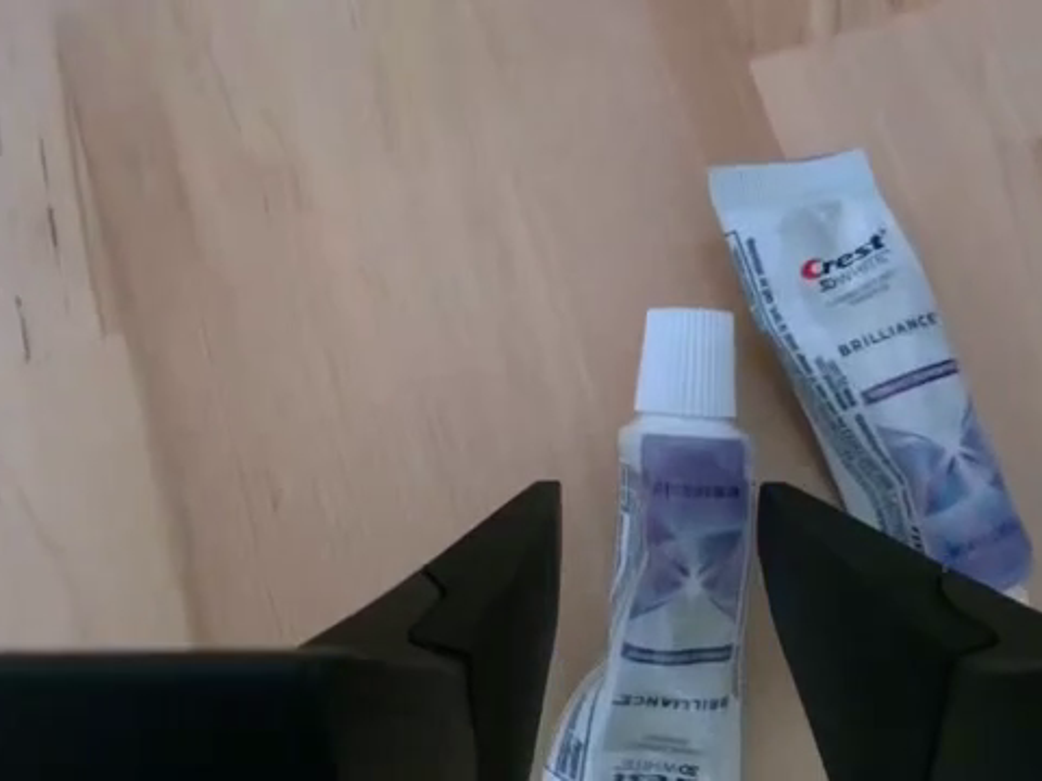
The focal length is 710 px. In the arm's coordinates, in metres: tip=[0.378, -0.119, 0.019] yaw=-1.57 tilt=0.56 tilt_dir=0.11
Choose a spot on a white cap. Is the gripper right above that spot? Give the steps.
White cap: pixel (689, 335)
Where the gripper would land: (665, 520)
Offset right in the picture ≈ 0.005 m
Offset up in the picture ≈ 0.029 m
Picture right, in the arm's axes = (cos(yaw), sin(yaw)) = (cos(-1.57), sin(-1.57)) = (0.001, -1.000)
Picture up, in the arm's axes = (-sin(yaw), cos(yaw)) = (1.000, 0.001)
Move = offset right × picture right + offset up × picture up = 0.005 × (0.001, -1.000) + 0.029 × (1.000, 0.001) = (0.029, -0.005) m
New position = tip + move = (0.378, -0.119) + (0.029, -0.005) = (0.407, -0.124) m
Length of the move = √(0.029² + (-0.005)²) = 0.029 m
Lined up (within 0.02 m)? 0.029 ≥ 0.02, so no
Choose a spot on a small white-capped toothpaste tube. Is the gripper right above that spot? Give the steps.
Small white-capped toothpaste tube: pixel (834, 280)
Where the gripper would land: (665, 520)
Offset right in the picture ≈ 0.030 m
Offset up in the picture ≈ 0.040 m
Picture right, in the arm's axes = (cos(yaw), sin(yaw)) = (cos(-1.57), sin(-1.57)) = (0.001, -1.000)
Picture up, in the arm's axes = (-sin(yaw), cos(yaw)) = (1.000, 0.001)
Move = offset right × picture right + offset up × picture up = 0.030 × (0.001, -1.000) + 0.040 × (1.000, 0.001) = (0.040, -0.030) m
New position = tip + move = (0.378, -0.119) + (0.040, -0.030) = (0.418, -0.149) m
Length of the move = √(0.040² + (-0.030)²) = 0.050 m
Lined up (within 0.02 m)? 0.050 ≥ 0.02, so no
